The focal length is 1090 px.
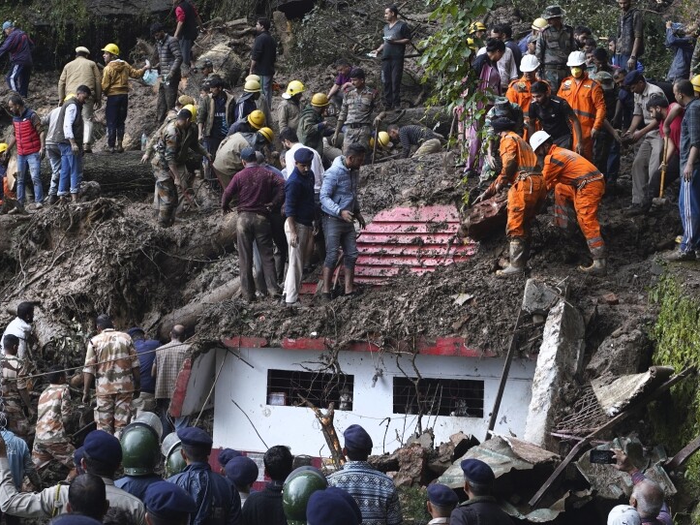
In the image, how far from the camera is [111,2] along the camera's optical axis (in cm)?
2578

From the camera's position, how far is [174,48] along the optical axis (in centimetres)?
2134

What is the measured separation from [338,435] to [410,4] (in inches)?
552

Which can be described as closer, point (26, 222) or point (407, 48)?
point (26, 222)

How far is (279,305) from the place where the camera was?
44.4ft

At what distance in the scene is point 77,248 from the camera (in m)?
16.3

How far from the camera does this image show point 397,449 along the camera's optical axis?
1099cm

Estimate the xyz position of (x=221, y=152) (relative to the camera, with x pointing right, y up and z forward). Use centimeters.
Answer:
(-189, 161, 1603)

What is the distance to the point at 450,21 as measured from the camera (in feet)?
49.8

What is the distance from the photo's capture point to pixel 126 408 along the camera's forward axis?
1309 cm

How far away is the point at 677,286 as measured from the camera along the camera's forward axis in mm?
11042

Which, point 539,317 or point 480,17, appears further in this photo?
point 480,17

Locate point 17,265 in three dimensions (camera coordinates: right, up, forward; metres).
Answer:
(-5.34, -0.05, 17.65)

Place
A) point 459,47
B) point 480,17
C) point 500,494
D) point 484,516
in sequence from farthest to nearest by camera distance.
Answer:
1. point 480,17
2. point 459,47
3. point 500,494
4. point 484,516

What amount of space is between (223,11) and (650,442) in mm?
18500

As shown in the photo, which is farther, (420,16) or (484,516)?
(420,16)

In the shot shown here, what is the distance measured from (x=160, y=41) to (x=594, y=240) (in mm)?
12011

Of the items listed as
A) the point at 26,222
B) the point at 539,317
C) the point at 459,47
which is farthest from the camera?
the point at 26,222

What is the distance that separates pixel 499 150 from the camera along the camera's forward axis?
45.3 feet

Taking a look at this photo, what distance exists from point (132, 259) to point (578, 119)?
261 inches

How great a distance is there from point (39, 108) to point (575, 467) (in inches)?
696

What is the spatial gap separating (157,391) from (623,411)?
19.6ft

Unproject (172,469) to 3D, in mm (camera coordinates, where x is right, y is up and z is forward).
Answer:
(-1441, -1682, 8899)
